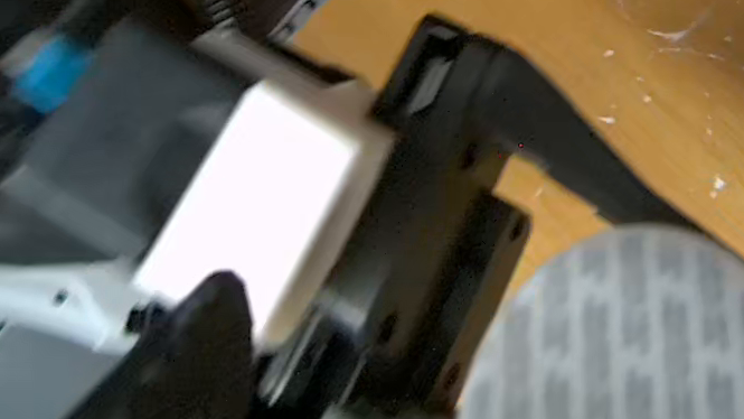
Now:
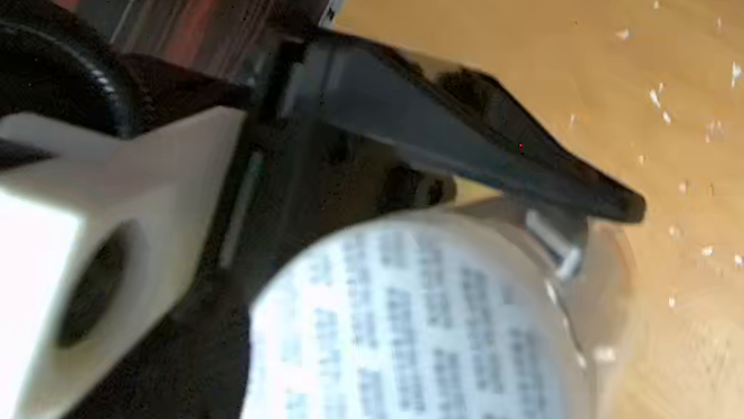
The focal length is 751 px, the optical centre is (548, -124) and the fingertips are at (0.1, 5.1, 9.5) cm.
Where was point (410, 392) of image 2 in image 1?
[679, 405]
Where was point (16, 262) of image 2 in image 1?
[280, 173]
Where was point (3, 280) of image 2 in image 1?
[268, 187]
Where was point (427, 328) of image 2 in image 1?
[702, 348]
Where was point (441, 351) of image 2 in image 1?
[714, 372]
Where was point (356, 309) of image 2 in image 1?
[629, 309]
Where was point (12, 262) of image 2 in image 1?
[277, 172]
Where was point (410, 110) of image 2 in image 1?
[554, 126]
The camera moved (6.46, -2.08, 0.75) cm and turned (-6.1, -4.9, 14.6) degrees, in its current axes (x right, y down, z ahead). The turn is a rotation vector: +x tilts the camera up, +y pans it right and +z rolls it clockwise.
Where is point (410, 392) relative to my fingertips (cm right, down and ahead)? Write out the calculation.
Same point in image 1: (679, 405)
Lens distortion: small
Without the rotation = (679, 405) rotated by (6.1, 4.9, -14.6) degrees = (851, 251)
Disparity in x = 851 - 410 = 441 px
Pixels from centre = 851 - 548 = 303 px
Depth = (focal length * move right - pixels from centre * move ahead) / disparity = (751 * 6.46 - 303 * 0.75) / 441 = (4851.46 - 227.25) / 441 = 4624.21 / 441 = 10.5 cm
Right of the camera: about -1.9 cm
Down from the camera: about 6.7 cm
Offset = (right, down, depth) - fingertips = (-1.9, 6.7, 10.5) - (0.1, 5.1, 9.5) = (-2.0, 1.6, 1.0) cm
Would closing now pinch that exact spot? no
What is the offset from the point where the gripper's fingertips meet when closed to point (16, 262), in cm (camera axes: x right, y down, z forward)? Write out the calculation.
Same point in image 1: (280, 173)
Lens distortion: small
Without the rotation = (280, 173) rotated by (6.1, 4.9, -14.6) degrees = (426, 125)
Disparity in x = 426 - 16 = 410 px
Pixels from centre = 426 - 548 = -122 px
Depth = (focal length * move right - pixels from centre * move ahead) / disparity = (751 * 6.46 - (-122) * 0.75) / 410 = (4851.46 - (-91.5)) / 410 = 4942.96 / 410 = 12.1 cm
Right of the camera: about -8.6 cm
Down from the camera: about 5.8 cm
Offset = (right, down, depth) - fingertips = (-8.6, 5.8, 12.1) - (0.1, 5.1, 9.5) = (-8.7, 0.7, 2.6) cm
Would closing now pinch that exact spot? no
